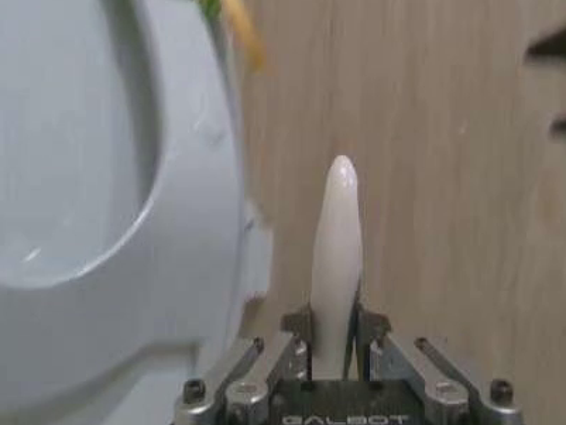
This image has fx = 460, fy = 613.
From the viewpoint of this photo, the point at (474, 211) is 63.2 centimetres away.
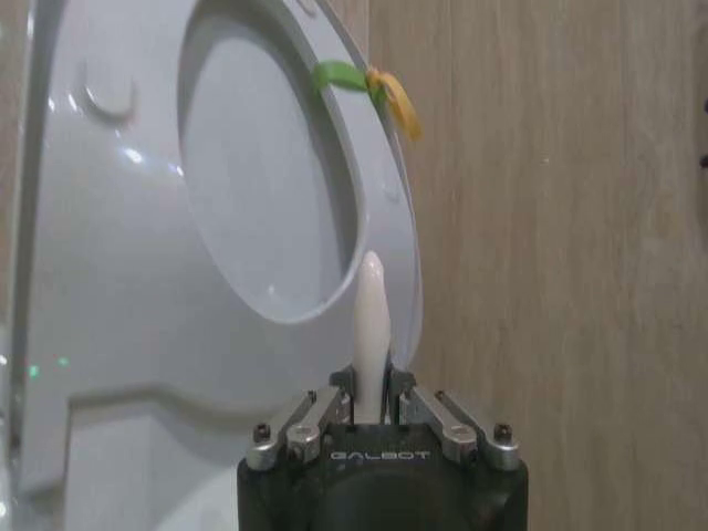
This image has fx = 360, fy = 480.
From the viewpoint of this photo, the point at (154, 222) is 28.1 centimetres away.
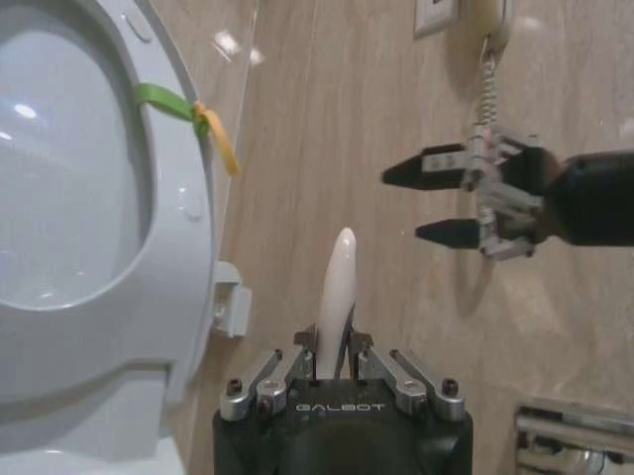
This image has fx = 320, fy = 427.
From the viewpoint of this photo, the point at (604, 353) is 45.6 centimetres away.
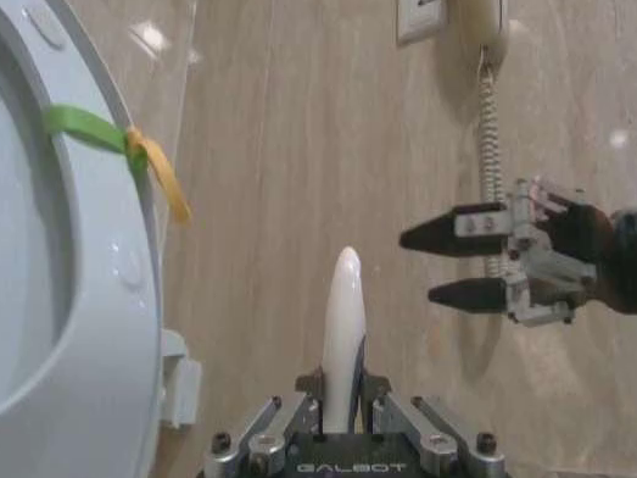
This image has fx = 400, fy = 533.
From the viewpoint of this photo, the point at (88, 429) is 36.3 centimetres away.
